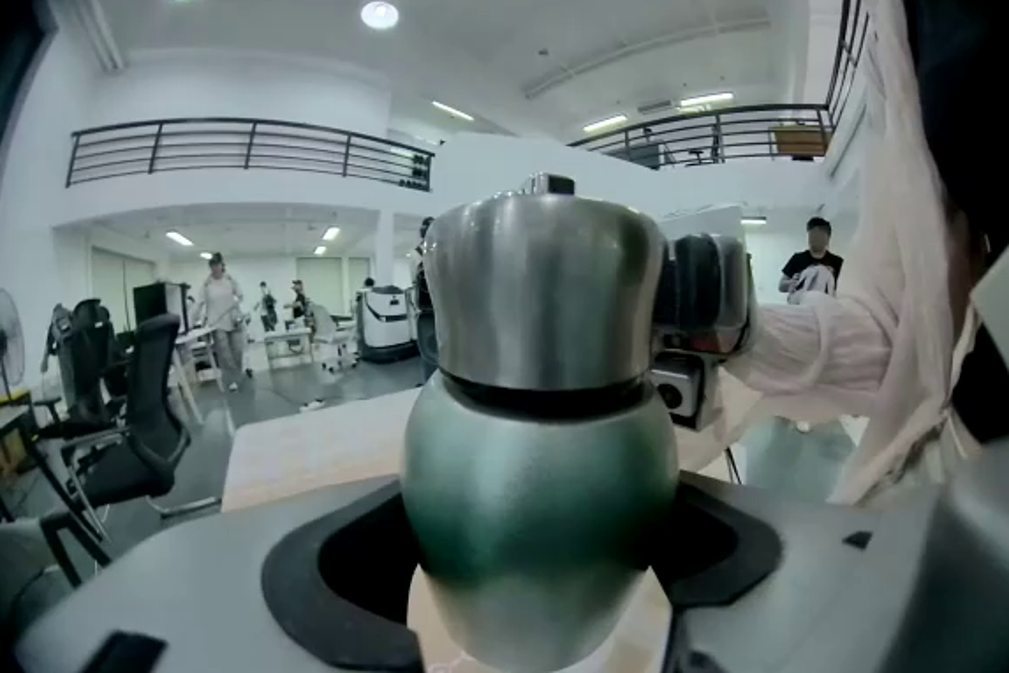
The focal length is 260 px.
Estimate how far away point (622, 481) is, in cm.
10.5
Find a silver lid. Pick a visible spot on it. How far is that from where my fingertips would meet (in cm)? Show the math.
Where the fingertips would meet: at (551, 466), depth ≈ 11.0 cm
Silver lid: at (541, 282), depth ≈ 10.5 cm
Ahead = object depth - fingertip depth = 10.5 - 11.0 = -0.5 cm
Right of the fingertips ≈ -0.5 cm
Down from the fingertips ≈ -7.8 cm
Distance = √(ahead² + right² + down²) = √((-0.5)² + (-0.5)² + (-7.8)²) = 7.8 cm
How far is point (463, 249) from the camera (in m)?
0.106
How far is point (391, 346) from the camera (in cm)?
343.6
